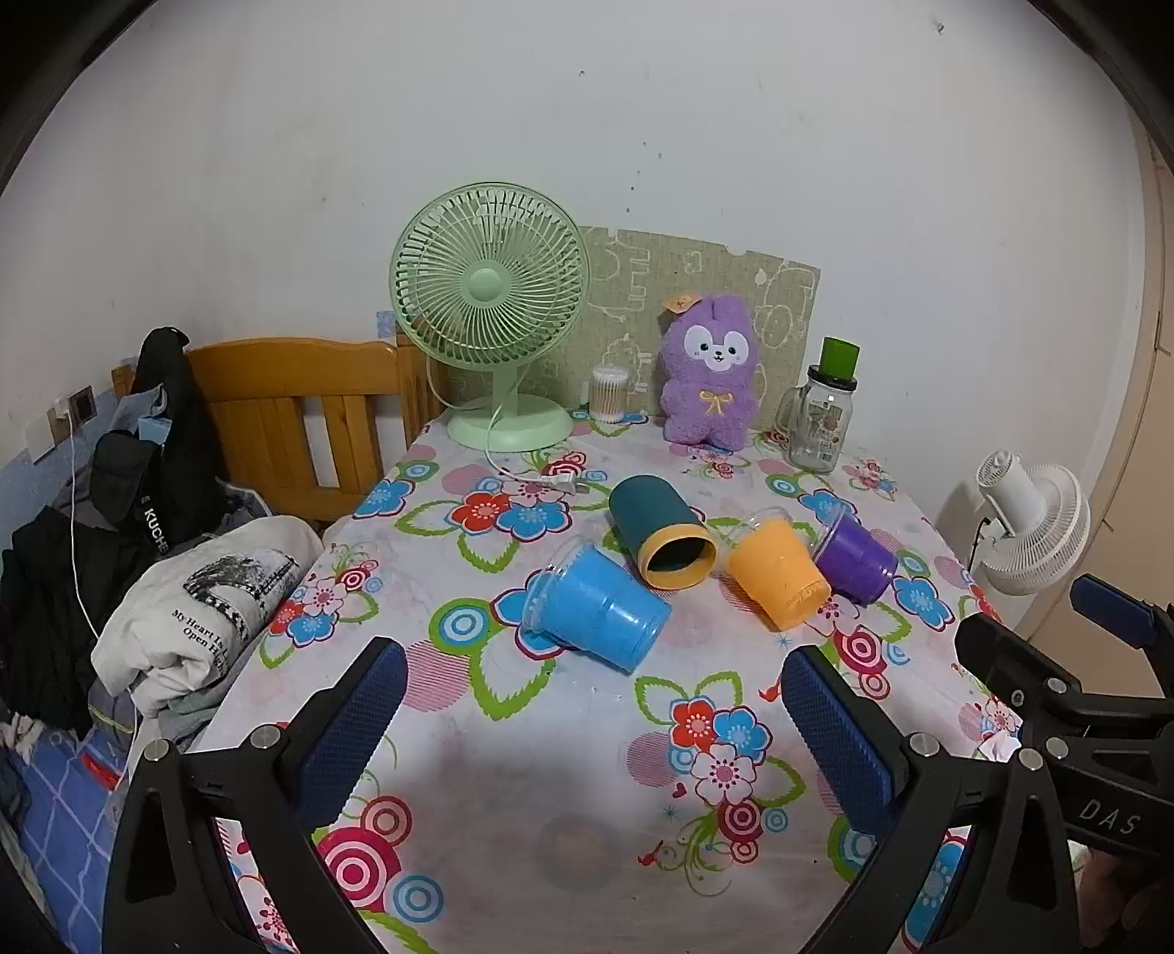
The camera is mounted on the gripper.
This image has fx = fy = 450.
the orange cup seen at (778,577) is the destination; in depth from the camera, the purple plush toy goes closer
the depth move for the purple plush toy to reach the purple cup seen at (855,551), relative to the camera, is closer
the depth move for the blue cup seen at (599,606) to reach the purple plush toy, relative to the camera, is farther
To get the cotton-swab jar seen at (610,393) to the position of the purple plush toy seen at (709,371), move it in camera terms 13 cm to the right, 2 cm up and 7 cm back.
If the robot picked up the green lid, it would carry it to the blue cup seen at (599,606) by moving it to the left in the frame.
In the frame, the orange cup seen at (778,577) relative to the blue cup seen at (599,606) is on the right.
